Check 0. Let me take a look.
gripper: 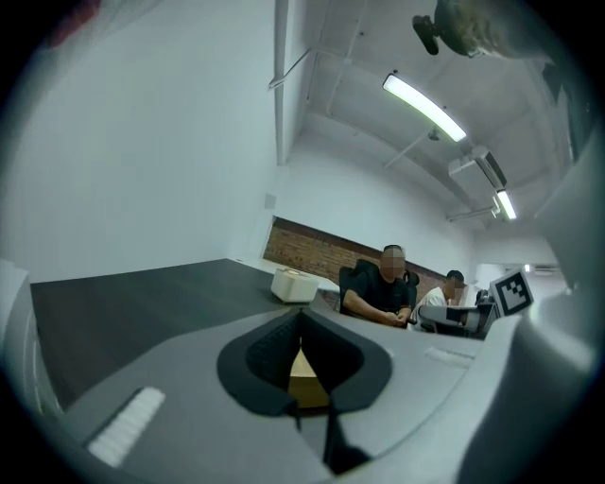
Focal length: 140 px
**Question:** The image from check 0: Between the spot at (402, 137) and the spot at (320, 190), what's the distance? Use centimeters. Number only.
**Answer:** 168.0

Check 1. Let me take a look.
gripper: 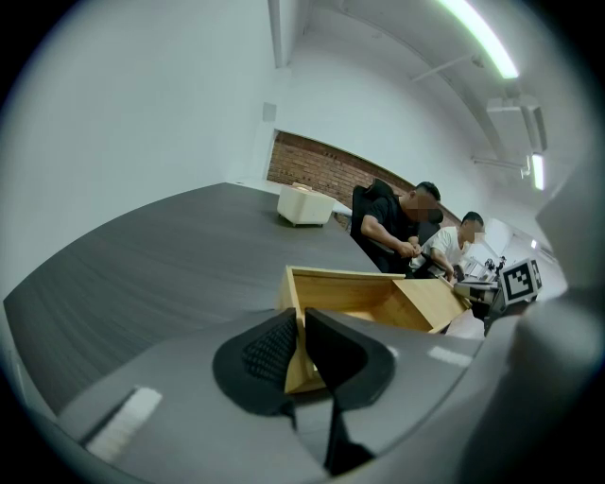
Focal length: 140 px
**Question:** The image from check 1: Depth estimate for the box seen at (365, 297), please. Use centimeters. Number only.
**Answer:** 19.3

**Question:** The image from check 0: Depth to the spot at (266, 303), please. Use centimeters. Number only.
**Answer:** 53.7

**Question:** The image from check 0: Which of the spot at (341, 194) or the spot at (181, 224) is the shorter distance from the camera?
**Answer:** spot at (181, 224)

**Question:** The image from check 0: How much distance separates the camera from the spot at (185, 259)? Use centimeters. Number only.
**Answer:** 58.0

